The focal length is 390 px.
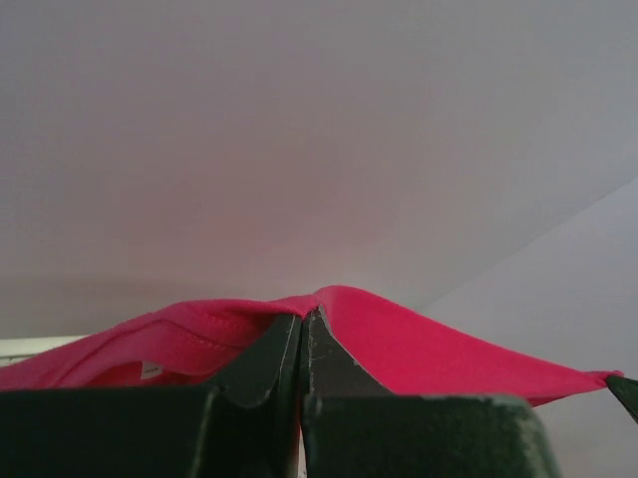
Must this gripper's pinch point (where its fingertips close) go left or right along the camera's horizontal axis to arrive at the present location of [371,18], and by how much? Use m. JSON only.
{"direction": "right", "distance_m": 0.039}

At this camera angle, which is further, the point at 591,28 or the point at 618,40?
the point at 618,40

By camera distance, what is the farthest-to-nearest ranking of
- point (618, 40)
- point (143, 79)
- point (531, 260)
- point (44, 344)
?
1. point (531, 260)
2. point (44, 344)
3. point (618, 40)
4. point (143, 79)

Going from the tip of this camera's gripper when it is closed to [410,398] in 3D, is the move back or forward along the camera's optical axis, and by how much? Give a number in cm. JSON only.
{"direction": "back", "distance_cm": 11.5}

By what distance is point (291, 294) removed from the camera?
632 mm

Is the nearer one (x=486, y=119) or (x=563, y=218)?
(x=486, y=119)

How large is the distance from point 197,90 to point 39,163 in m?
0.123

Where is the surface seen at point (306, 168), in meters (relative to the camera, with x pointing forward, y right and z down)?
(0.372, -0.018, -0.070)

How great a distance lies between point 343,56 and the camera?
0.280 meters

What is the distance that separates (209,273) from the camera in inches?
18.90

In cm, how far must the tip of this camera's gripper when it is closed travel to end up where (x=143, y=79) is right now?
19.1

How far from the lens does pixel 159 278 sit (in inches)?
17.69

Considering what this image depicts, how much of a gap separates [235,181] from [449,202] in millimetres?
316

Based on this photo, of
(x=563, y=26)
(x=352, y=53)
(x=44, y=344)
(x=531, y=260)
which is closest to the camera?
(x=352, y=53)

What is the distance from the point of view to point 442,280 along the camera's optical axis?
0.855 meters

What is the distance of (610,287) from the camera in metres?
0.737

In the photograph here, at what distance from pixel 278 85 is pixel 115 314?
37.0 centimetres

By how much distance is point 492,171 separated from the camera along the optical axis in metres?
0.508

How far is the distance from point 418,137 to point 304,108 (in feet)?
0.456

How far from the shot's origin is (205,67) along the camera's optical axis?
0.821 ft

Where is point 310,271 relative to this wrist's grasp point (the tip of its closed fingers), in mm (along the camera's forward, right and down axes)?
(429, -14, 19)

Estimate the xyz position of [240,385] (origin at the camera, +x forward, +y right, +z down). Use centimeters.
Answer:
(7.1, -1.6, 2.7)

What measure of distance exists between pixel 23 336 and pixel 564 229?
3.064 feet

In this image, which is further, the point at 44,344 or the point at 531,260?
the point at 531,260

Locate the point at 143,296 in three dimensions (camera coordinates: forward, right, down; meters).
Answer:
(0.472, -0.223, 0.066)

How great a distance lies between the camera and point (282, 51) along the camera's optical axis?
261mm

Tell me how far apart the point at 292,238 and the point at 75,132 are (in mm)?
262
